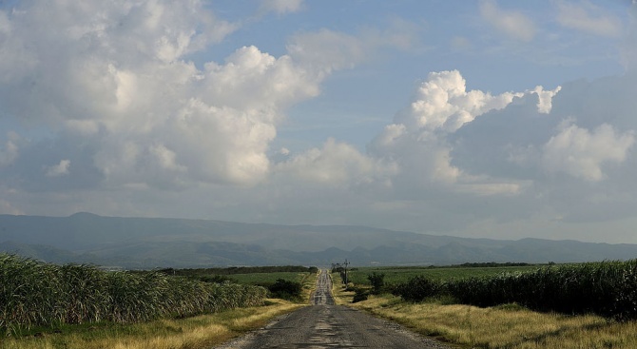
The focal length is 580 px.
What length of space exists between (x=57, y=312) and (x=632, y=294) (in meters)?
28.6

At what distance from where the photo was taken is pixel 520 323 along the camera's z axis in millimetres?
31812

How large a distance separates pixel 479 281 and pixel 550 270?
17.2m

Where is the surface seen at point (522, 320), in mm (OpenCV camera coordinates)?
(11692, 8394, 33188)

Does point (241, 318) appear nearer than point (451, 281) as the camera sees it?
Yes

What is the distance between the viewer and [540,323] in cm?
3109

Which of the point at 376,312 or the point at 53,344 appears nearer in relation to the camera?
the point at 53,344

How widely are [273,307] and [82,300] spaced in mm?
47241

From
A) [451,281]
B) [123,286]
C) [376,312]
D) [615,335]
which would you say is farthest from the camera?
[451,281]

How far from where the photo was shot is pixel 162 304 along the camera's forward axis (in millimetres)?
45188

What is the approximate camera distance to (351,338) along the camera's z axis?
1129 inches

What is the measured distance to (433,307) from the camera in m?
55.8

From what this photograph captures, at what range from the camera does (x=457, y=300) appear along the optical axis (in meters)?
65.3

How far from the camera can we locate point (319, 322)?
40.7 meters

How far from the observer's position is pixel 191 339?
27.5 m

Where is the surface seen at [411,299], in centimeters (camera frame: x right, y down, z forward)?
(1214, 1631, 7581)

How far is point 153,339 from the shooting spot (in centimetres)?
2544

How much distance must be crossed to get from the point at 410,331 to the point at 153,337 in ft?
49.4

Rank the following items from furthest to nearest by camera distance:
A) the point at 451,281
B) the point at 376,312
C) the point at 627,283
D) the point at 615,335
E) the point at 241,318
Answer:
the point at 451,281 > the point at 376,312 > the point at 241,318 > the point at 627,283 > the point at 615,335

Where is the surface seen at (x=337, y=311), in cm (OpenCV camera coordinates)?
(202, 1492, 6309)

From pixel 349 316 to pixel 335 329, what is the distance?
17.7 metres

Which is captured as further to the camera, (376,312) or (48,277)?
(376,312)

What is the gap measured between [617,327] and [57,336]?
82.0ft
